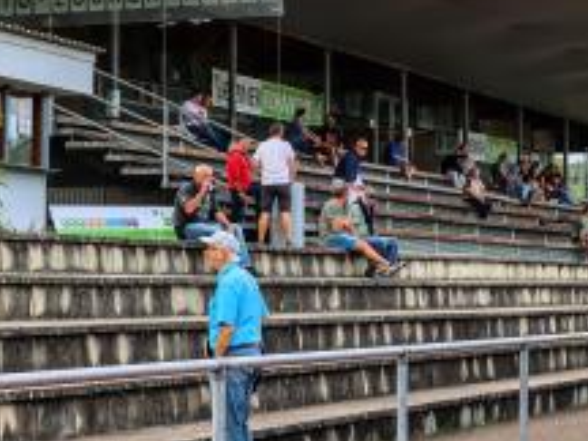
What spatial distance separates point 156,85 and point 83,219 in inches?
520

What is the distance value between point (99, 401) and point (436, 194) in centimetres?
2240

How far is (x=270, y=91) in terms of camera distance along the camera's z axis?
124ft

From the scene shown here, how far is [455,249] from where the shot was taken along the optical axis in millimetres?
27747

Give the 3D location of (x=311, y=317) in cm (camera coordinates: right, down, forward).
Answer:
(17, 91, 1676)

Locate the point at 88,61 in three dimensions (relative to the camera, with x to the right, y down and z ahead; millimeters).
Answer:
(-2834, -2200, 24530)

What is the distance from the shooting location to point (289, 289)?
704 inches

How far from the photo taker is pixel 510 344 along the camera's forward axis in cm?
1228

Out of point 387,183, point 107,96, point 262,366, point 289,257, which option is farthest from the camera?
point 387,183

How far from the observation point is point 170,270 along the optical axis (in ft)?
55.0

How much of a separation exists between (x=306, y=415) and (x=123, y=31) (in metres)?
17.6

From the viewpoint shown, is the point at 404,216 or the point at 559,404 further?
the point at 404,216

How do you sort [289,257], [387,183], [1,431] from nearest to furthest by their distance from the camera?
[1,431] < [289,257] < [387,183]

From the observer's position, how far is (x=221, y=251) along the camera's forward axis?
12.1 m

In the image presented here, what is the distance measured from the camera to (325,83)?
41427mm

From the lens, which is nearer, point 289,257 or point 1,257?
point 1,257

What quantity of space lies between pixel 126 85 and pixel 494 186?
825 inches

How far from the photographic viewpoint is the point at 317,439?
14459 mm

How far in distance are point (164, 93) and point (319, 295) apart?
1410cm

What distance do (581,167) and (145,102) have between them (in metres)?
41.6

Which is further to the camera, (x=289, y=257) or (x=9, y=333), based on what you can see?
(x=289, y=257)

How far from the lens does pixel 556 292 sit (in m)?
26.9

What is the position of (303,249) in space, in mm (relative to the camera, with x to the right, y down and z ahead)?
(110, 320, 20021)
